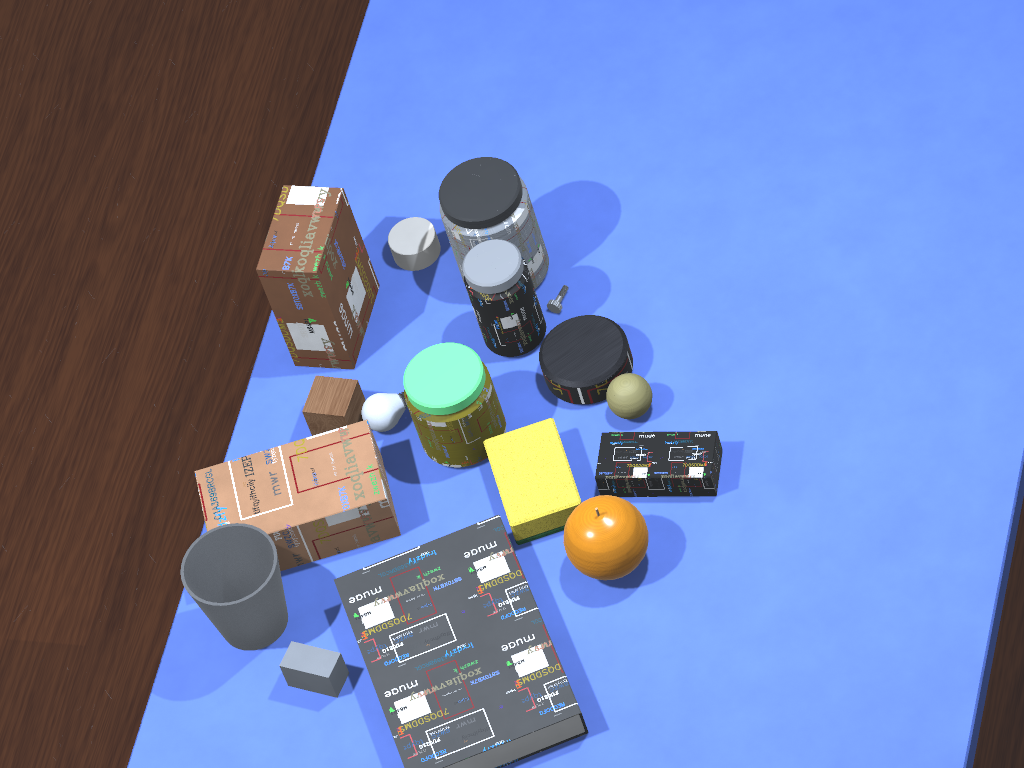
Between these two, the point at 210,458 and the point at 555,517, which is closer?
the point at 555,517

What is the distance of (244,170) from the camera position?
5300 millimetres

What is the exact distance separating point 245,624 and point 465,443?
270 millimetres

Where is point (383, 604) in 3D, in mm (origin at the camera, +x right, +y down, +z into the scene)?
(-116, 199, 3897)

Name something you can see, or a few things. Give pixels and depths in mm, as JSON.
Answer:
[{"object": "box", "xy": [318, 276], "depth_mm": 4000}, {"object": "ball", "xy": [629, 396], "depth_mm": 3976}]

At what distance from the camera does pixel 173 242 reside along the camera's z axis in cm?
525.3

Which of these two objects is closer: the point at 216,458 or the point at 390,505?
the point at 390,505

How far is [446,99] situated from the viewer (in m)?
4.297

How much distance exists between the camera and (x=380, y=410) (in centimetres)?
403.2

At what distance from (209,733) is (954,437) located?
727 millimetres

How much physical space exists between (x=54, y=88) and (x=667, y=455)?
68.30 inches

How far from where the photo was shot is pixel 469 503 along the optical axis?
3988 mm

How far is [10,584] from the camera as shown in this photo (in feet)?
16.361

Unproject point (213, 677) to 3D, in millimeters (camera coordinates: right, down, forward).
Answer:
(-272, 267, 3929)

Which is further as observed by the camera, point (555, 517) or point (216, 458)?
point (216, 458)

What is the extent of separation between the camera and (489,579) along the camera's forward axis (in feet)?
12.759

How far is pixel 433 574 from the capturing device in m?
3.905

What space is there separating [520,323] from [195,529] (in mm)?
1036
